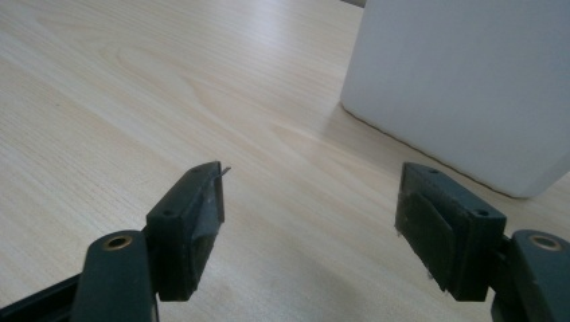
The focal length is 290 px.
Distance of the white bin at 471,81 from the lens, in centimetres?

I'd estimate 15.6 cm.

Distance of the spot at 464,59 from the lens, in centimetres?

I'd estimate 15.3 cm.

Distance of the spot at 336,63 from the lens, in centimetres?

I'd estimate 28.3 cm.

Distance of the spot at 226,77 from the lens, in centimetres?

I'd estimate 23.3 cm.

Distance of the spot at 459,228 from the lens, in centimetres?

I'd estimate 7.2 cm.

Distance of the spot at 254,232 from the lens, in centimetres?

I'd estimate 13.7 cm.

